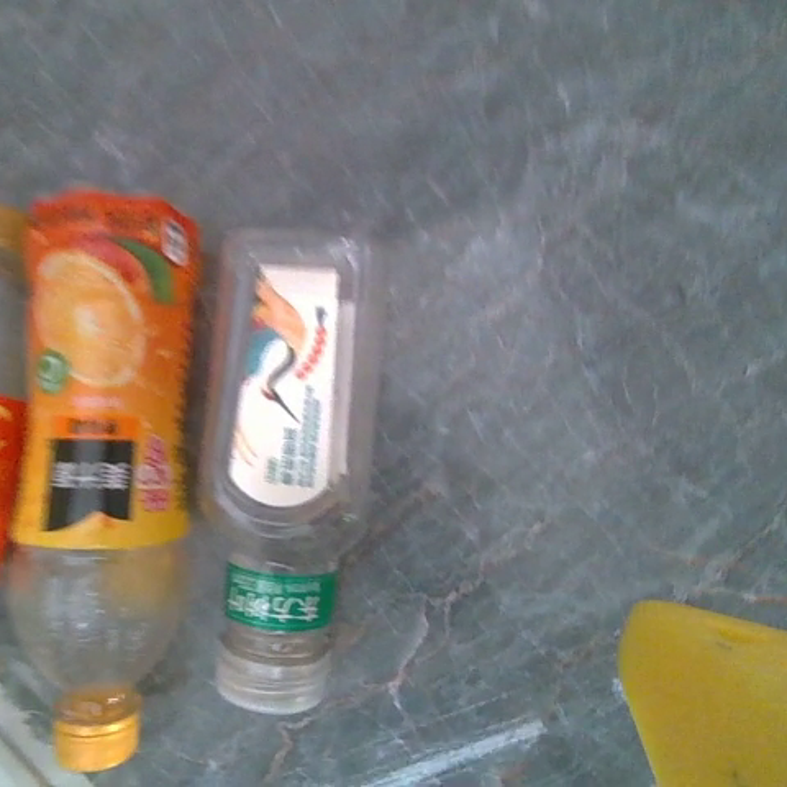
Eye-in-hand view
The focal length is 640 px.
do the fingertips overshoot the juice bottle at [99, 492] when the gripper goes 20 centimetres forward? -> Yep.
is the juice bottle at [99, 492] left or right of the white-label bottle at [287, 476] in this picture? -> left
